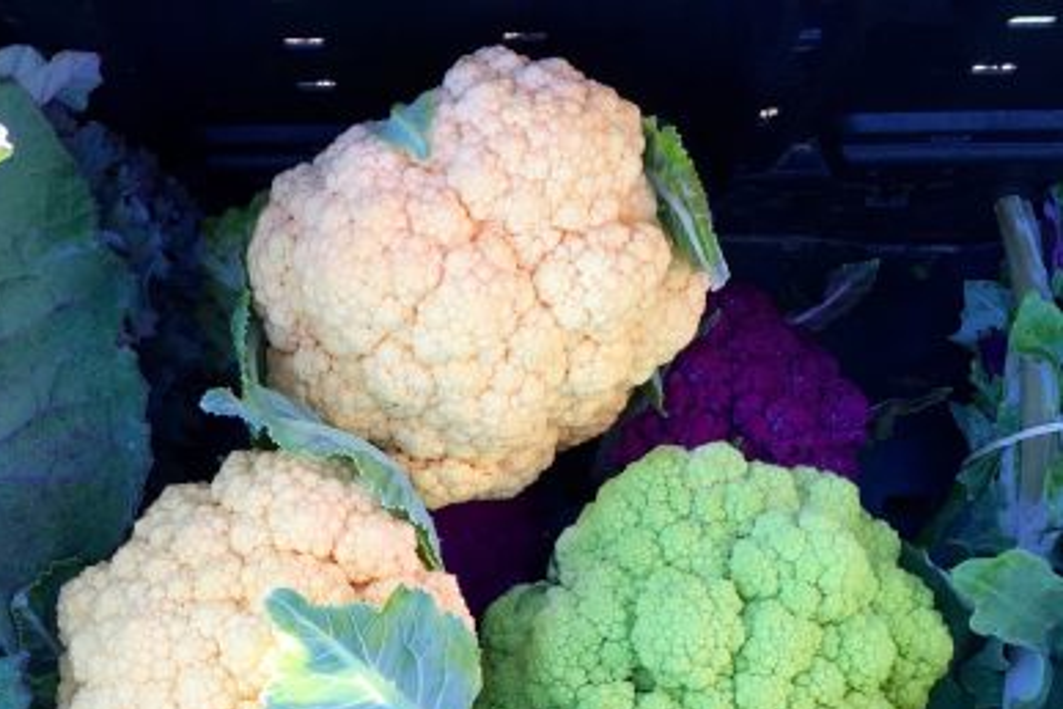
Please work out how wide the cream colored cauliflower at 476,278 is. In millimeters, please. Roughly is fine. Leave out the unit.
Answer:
137
